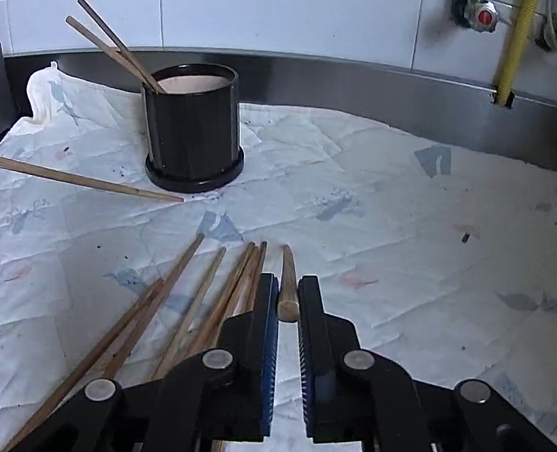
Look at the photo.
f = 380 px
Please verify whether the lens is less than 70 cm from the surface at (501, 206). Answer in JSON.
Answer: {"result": true}
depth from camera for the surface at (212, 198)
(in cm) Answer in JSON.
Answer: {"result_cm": 38.2}
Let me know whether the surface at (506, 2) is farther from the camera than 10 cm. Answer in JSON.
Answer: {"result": true}
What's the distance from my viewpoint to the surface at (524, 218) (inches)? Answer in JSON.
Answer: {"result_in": 13.7}
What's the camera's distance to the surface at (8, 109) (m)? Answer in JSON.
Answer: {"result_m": 0.464}
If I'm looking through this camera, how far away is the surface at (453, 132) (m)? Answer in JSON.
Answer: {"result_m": 0.416}
